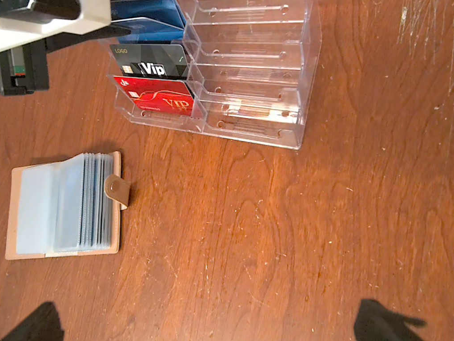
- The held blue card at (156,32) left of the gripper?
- Yes
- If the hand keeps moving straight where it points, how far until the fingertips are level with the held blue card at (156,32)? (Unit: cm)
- About 20.6 centimetres along the axis.
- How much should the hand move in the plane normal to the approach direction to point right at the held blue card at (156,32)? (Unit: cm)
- Move 4.8 centimetres left and 5.6 centimetres up.
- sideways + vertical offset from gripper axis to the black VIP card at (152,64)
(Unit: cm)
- Shift 5.6 centimetres left and 2.9 centimetres up.
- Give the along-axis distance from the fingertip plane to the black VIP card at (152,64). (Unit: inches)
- That'd be 8.5 inches.
